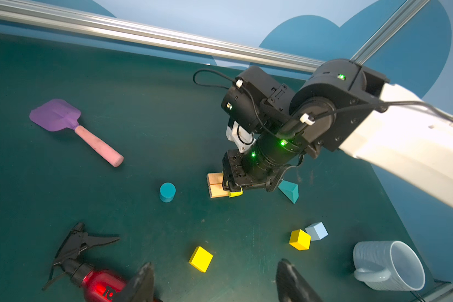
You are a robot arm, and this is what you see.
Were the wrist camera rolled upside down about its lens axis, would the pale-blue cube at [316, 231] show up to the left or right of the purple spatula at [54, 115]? Left
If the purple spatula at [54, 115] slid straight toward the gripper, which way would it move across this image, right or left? Right
